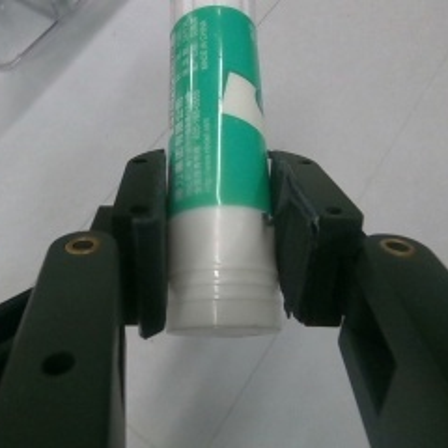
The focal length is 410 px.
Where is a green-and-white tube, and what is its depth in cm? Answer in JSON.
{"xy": [224, 303], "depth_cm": 8.2}
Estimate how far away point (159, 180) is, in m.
0.091
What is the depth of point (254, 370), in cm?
15.3
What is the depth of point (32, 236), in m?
0.175
